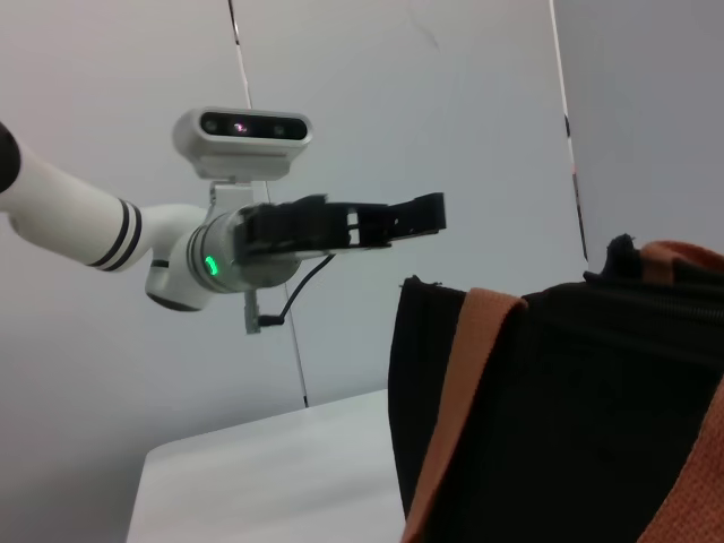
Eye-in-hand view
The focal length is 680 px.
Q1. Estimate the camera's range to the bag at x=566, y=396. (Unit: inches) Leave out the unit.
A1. 9.7

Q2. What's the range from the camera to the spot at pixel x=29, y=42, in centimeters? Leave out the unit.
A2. 77.6

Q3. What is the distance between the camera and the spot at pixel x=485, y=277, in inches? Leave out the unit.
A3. 36.7

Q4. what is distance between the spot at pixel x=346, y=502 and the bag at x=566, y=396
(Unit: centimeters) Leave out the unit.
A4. 37.8

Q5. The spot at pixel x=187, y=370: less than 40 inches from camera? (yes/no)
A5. yes

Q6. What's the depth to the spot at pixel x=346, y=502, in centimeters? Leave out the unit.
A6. 58.1

